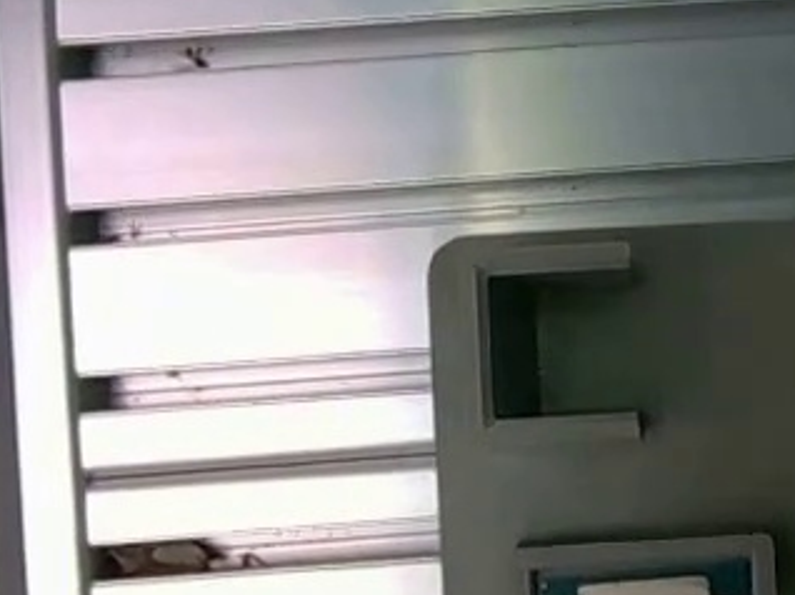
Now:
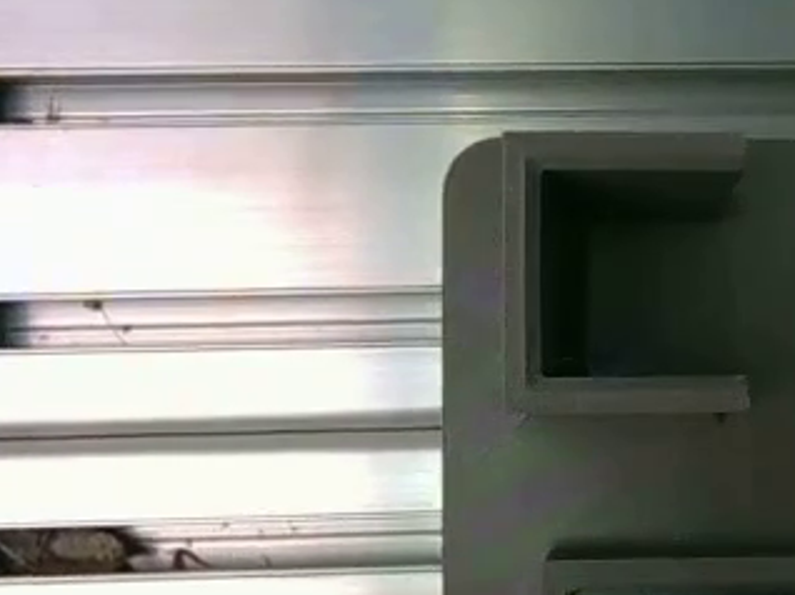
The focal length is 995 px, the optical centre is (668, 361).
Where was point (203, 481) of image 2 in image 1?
[262, 501]
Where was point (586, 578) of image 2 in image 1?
[544, 561]
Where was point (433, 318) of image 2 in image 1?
[426, 373]
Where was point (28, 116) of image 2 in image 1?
[117, 233]
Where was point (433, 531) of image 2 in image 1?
[433, 531]
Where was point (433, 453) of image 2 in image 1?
[430, 473]
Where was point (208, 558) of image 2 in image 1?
[268, 559]
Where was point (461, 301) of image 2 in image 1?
[443, 362]
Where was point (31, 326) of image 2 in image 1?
[127, 391]
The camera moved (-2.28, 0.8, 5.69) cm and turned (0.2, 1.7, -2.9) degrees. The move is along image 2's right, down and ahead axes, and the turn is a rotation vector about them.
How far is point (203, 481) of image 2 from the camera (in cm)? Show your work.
Same point in image 1: (262, 501)
Lens distortion: small
Without the rotation = (262, 501) rotated by (-0.2, -1.7, 2.9) degrees = (220, 485)
Shift in x = 220 − 203 = 17 px
Pixels from centre = 220 − 668 = -448 px
Depth = (focal length × move right − pixels from centre × move ahead) / shift = (995 × (-2.28) − (-448) × 5.69) / 17 = (-2268.6 − (-2549.12)) / 17 = 280.52 / 17 = 16.5 cm
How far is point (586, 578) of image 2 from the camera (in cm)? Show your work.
Same point in image 1: (544, 561)
Lens distortion: small
Without the rotation = (544, 561) rotated by (-0.2, -1.7, 2.9) degrees = (504, 558)
Shift in x = 504 − 586 = -82 px
Pixels from centre = 504 − 668 = -164 px
Depth = (focal length × move right − pixels from centre × move ahead) / shift = (995 × (-2.28) − (-164) × 5.69) / (-82) = (-2268.6 − (-933.16)) / (-82) = -1335.44 / (-82) = 16.3 cm
